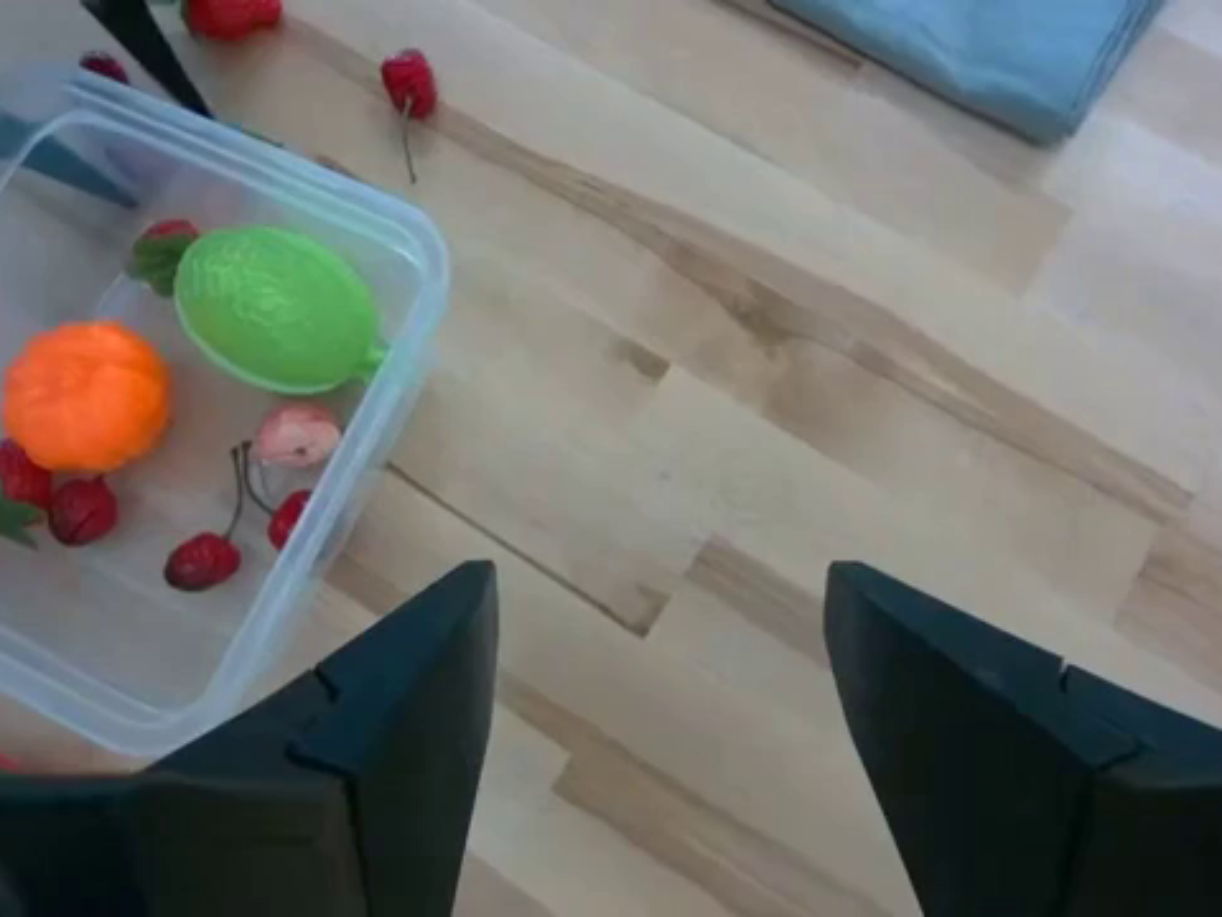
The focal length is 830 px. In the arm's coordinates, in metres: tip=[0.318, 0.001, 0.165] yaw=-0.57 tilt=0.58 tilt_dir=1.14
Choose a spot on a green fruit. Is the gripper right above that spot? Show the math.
Green fruit: pixel (278, 304)
Where the gripper would land: (683, 622)
Gap right in the image ~ -0.124 m
Gap up in the image ~ 0.095 m
Image right, in the arm's axes = (cos(yaw), sin(yaw)) = (cos(-0.57), sin(-0.57)) = (0.842, -0.540)
Image up, in the arm's axes = (-sin(yaw), cos(yaw)) = (0.540, 0.842)
Move = gap right * image right + gap up * image up = -0.124 * (0.842, -0.540) + 0.095 * (0.540, 0.842) = (-0.053, 0.147) m
Target = tip + move = (0.318, 0.001) + (-0.053, 0.147) = (0.265, 0.148) m
Distance to move = sqrt((-0.053)**2 + 0.147**2) = 0.156 m
Lined up (within 0.02 m)? 0.156 >= 0.02, so no
